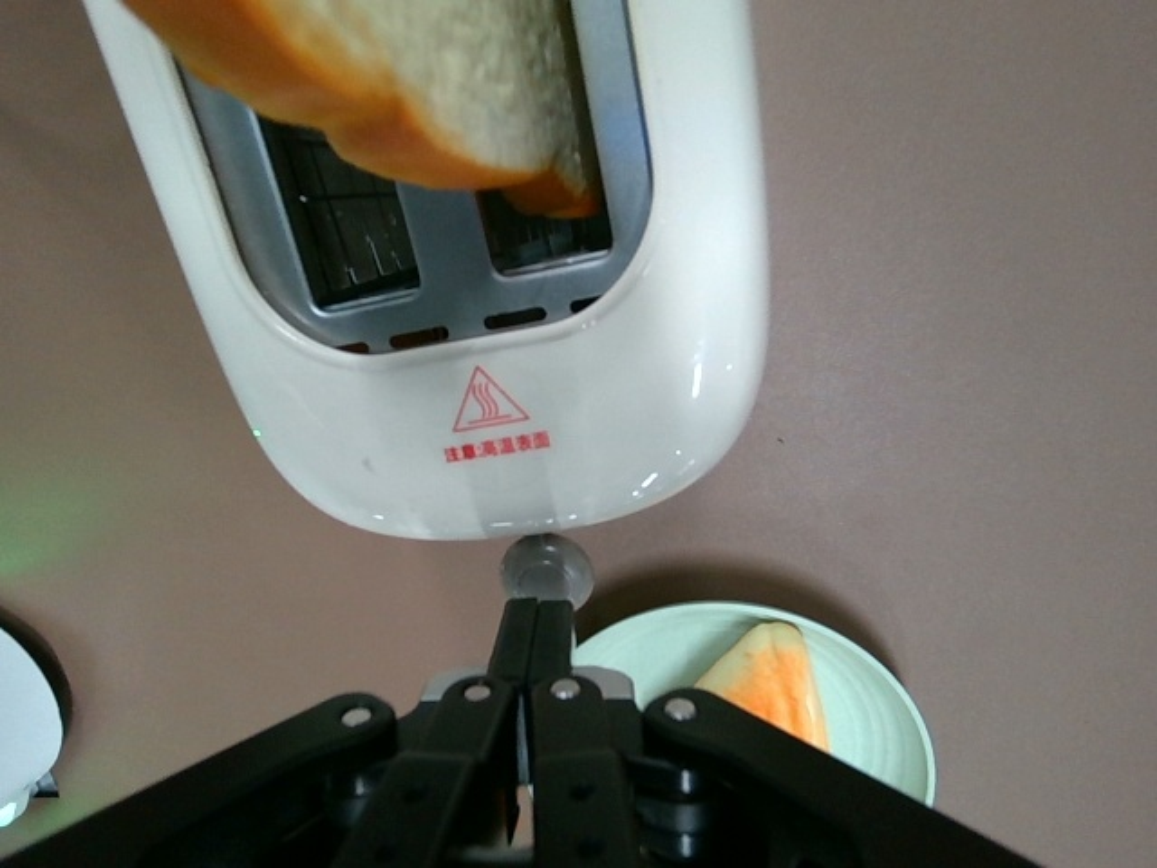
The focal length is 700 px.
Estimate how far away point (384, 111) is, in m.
0.10
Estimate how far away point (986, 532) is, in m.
0.31
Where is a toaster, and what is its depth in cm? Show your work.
Position in the image: (456, 366)
Opposite edges: (183, 269), (767, 269)
Size in pixels = 767 - 183 = 584 px
Actual size ≈ 12.7 cm
Depth = focal length * actual size / size in pixels = 700 * 12.7 / 584 = 15.2 cm
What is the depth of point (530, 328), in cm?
14.6
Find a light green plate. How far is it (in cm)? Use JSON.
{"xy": [664, 646], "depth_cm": 34.6}
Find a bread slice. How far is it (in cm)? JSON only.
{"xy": [452, 94], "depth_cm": 11.1}
